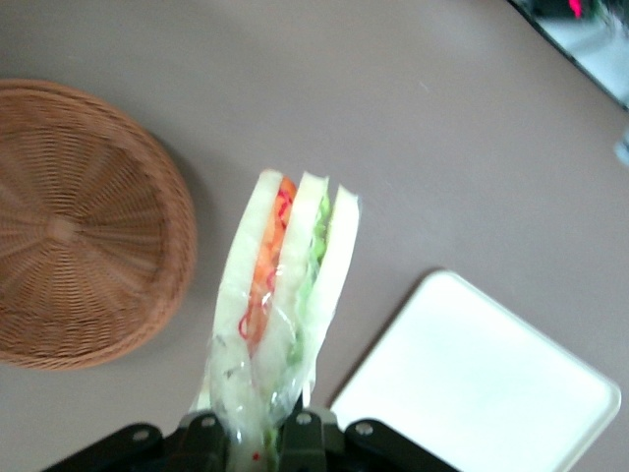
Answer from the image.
Prompt: Could you tell me how far apart the basket near (79, 226) and the sandwich near (280, 315) really are?
Response: About 37.9 cm.

Prompt: Quick one: depth of the basket near (79, 226)?
Response: About 41.6 cm.

Prompt: What's the 3D distance pixel (47, 453) to pixel (371, 294)?
Response: About 44.2 cm.

Prompt: Estimate the distance between the camera and the sandwich near (280, 315).
Response: About 13.3 cm.

Prompt: Looking at this photo, what's the depth of pixel (79, 306)?
Response: About 42.8 cm.

Prompt: How far is pixel (383, 250) from me, looking through this camera?
Response: About 47.8 cm.

Prompt: Is pixel (47, 453) at a shallower depth than pixel (220, 384)? Answer yes or no.
Response: No.

